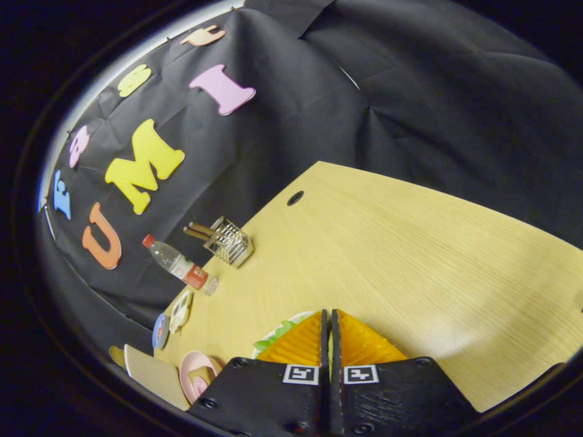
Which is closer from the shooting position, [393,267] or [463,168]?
[393,267]

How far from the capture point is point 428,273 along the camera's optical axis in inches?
5.92

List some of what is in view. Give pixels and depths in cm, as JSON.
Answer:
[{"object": "wooden desk", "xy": [420, 258], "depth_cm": 17.0}]

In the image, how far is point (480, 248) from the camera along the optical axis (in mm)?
121

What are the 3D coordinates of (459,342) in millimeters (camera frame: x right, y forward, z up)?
(118, 80, -112)

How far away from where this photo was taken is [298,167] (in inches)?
30.83

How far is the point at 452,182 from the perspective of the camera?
0.572 meters

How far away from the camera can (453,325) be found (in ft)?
0.318

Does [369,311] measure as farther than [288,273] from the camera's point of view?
No

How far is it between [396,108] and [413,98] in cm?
10.2

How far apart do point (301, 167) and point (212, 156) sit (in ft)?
1.204

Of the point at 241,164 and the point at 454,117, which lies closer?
the point at 454,117

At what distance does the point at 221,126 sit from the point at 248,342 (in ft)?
2.559

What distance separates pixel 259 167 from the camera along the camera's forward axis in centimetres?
76.1

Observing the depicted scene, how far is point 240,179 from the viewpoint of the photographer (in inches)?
30.09

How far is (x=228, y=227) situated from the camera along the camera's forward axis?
0.449m

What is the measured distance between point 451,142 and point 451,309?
0.627 meters

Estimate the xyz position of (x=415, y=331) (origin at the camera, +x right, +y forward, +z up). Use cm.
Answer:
(9.7, 11.9, -11.2)
